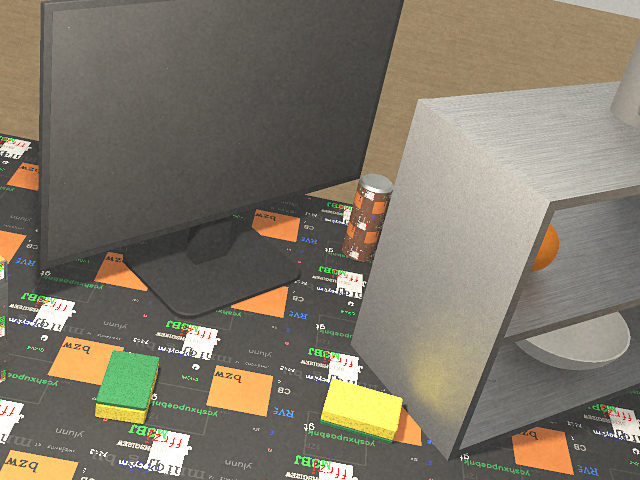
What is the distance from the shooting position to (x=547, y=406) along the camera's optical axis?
1.147 m

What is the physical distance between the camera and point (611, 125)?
1.037m

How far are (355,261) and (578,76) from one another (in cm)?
318.6

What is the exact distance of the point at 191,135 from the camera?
110.2 cm

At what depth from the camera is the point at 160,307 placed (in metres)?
1.183

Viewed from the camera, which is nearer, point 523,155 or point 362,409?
point 523,155

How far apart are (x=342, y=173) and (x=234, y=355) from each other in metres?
0.368

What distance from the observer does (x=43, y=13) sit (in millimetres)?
881

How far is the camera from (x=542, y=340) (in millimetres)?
1256

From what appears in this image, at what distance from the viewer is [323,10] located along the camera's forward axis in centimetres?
113.8

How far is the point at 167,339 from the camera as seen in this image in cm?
113.3

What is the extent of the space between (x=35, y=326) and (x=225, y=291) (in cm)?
25.8

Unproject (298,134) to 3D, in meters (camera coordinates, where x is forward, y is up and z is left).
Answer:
(1.238, 0.149, 0.030)

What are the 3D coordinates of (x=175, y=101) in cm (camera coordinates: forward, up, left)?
(105.5, 16.7, 17.4)

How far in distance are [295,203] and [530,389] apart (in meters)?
0.512
